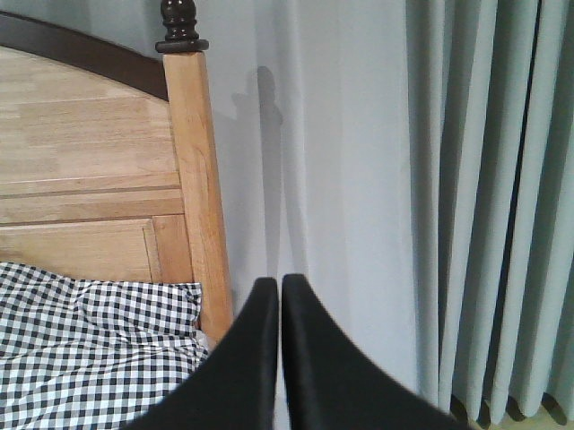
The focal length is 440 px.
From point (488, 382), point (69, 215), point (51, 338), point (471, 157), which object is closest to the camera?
point (51, 338)

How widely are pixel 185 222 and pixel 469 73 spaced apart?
662mm

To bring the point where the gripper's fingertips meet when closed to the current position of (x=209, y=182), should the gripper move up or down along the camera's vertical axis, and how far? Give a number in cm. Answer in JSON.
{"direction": "up", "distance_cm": 5.6}

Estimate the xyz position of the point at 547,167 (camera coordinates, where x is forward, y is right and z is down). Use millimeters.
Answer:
(1062, 631, -67)

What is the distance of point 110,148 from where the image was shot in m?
0.828

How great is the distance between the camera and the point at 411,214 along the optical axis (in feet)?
3.091

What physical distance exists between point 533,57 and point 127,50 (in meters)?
0.811

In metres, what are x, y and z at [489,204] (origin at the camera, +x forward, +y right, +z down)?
(1.062, 0.495, 0.019)

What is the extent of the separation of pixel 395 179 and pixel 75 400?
69.7 centimetres

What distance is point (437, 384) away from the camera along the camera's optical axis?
1.185 metres

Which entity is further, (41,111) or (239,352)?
(41,111)

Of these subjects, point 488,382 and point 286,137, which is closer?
point 286,137

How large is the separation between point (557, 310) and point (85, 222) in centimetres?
112.7

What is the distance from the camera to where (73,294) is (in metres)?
0.865

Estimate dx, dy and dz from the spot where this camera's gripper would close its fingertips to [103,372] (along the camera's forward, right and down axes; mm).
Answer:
(598, -282, 252)

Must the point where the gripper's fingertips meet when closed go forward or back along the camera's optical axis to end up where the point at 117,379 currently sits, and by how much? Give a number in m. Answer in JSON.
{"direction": "forward", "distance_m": 0.587}

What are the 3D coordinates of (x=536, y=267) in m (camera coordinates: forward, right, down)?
(1.126, 0.642, 0.177)

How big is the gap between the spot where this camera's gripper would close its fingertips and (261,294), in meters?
0.016

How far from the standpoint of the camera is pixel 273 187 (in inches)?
38.30

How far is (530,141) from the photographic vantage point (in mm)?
976

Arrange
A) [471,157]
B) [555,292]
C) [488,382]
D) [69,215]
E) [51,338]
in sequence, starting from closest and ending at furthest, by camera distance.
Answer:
[51,338], [69,215], [471,157], [555,292], [488,382]

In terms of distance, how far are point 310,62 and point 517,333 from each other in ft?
2.809

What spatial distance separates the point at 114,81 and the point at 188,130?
0.155 metres

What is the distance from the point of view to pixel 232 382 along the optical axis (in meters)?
0.071

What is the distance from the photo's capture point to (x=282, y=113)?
2.962ft

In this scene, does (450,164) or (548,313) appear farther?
(548,313)

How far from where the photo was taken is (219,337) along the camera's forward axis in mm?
925
